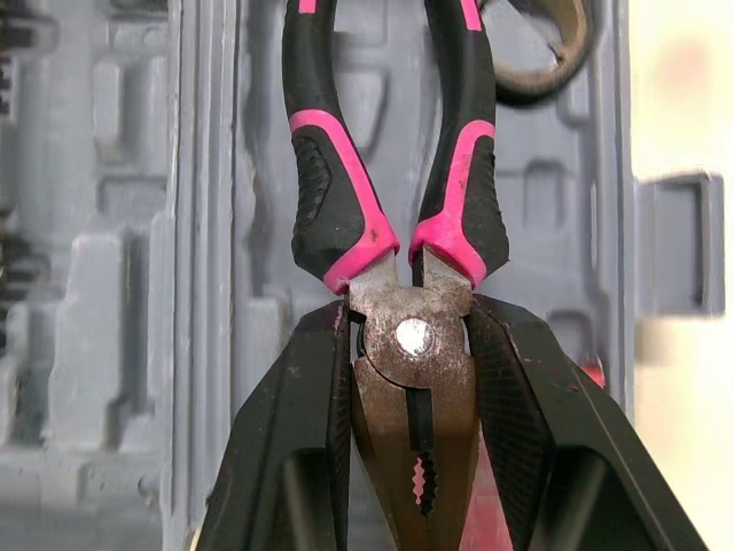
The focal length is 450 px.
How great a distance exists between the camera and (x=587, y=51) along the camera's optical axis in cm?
14.2

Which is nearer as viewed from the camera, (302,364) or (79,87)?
(302,364)

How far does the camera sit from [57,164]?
0.14 meters

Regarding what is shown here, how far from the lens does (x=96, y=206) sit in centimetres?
13.8

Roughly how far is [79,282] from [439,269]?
107mm

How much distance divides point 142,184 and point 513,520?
13.4 centimetres

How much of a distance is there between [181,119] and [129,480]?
0.353 feet

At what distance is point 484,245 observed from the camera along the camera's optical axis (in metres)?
0.10

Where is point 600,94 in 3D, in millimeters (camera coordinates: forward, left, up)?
(140, -73, 57)

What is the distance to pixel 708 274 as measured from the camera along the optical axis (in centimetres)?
11.9

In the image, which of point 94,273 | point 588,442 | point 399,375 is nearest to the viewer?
point 588,442

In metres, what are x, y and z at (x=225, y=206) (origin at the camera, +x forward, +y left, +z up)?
(0.132, 0.043, 0.021)

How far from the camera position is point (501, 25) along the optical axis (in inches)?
5.61

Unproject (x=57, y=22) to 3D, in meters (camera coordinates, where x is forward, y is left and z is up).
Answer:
(0.143, 0.100, 0.082)

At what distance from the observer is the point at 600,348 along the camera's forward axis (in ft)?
0.45

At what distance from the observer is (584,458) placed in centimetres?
5.8

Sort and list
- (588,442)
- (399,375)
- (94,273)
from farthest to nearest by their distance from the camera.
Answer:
(94,273) → (399,375) → (588,442)

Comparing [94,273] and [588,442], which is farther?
[94,273]

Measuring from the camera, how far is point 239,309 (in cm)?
13.3

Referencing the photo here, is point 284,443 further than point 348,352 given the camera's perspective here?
No

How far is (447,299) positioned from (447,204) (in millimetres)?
20

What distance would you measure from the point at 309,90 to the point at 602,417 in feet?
0.29
